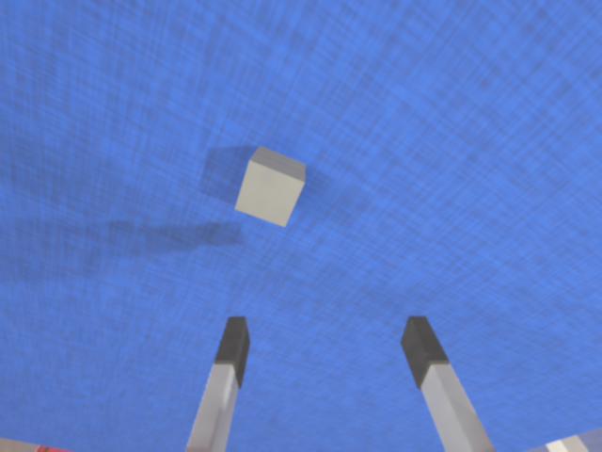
Measured point to point, the point at (419, 61) and the cube @ (271, 185) are 4.5 in apart.
The depth at the cube @ (271, 185) is 5.9 in.
The depth at the point at (419, 61) is 5.7 in.
The depth at the point at (592, 96) is 5.9 in.
